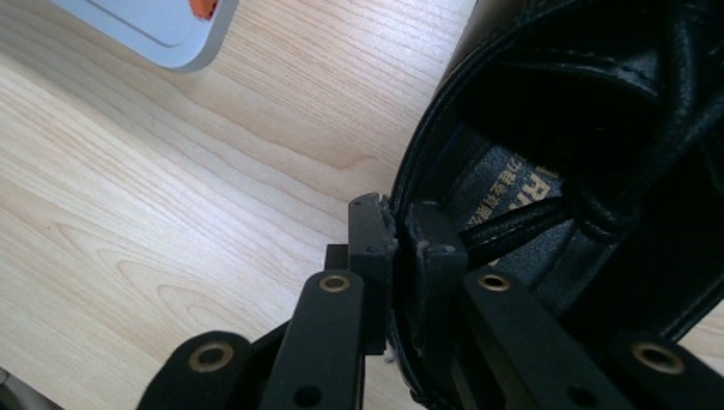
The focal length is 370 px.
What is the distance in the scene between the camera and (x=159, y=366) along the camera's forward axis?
0.23m

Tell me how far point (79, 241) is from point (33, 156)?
0.06m

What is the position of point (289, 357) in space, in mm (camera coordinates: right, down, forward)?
(-10, 22, 54)

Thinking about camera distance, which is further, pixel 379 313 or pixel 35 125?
pixel 35 125

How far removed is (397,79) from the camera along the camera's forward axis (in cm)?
16.8

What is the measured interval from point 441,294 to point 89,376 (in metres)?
0.28

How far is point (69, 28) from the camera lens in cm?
19.9

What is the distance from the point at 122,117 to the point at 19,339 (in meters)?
0.18

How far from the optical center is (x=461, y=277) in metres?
0.07

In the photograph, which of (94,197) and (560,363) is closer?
(560,363)

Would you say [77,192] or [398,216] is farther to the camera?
[77,192]

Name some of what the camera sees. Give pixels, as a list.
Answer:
- shoe [598, 103]

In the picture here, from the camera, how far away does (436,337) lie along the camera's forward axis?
8.1cm

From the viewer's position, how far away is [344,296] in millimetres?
68

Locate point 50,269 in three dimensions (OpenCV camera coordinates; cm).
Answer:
(-19.7, 4.1, 23.4)

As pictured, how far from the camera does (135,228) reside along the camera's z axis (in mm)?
214

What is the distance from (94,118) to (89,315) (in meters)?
0.12

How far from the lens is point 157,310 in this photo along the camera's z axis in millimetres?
221
